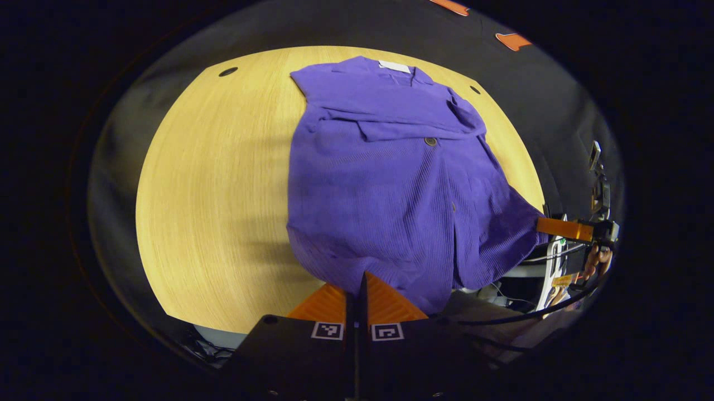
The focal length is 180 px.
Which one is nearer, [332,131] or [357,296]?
[357,296]

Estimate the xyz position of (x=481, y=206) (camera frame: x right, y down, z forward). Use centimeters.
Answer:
(22.5, 0.5, 26.6)

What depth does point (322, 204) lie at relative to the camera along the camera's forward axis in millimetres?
215

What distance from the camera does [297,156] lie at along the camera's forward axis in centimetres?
22.2

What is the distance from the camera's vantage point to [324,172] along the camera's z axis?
0.736ft

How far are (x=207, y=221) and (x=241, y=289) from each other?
111 millimetres

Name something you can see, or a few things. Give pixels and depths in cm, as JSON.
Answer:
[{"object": "round light-wood tabletop", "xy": [222, 189], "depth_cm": 19.3}, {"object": "small dark button", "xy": [430, 141], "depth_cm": 26.8}, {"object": "purple ribbed button-front garment", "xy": [390, 194], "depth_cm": 23.4}]

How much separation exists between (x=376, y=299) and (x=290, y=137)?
0.25 meters

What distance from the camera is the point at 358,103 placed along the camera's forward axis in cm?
26.0

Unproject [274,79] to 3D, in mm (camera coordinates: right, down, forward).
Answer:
(-173, -296, 255)

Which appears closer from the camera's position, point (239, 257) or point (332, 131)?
point (239, 257)

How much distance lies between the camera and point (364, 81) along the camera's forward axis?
0.28 metres

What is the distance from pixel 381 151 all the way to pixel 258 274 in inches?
9.98

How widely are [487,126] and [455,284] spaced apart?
18.83 inches

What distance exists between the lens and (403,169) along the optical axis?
24.9 centimetres

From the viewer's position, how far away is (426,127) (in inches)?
10.79

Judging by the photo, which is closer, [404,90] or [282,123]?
[282,123]

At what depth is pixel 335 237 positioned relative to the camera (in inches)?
8.04
